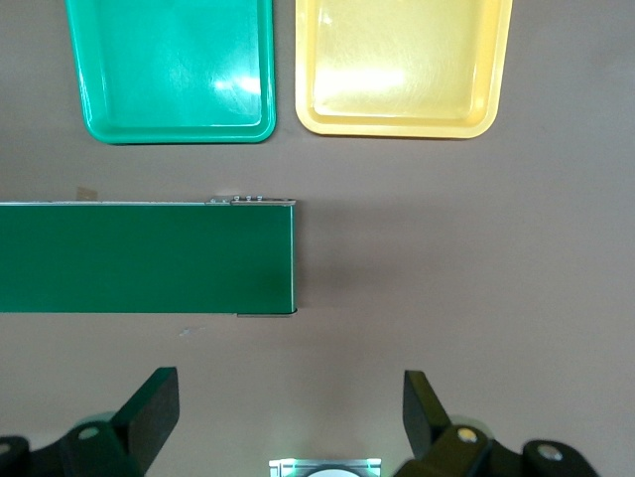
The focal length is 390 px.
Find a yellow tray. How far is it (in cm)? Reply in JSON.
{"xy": [411, 69], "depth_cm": 51.0}
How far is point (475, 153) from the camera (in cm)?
54.1
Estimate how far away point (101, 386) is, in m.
0.635
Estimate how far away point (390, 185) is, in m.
0.552
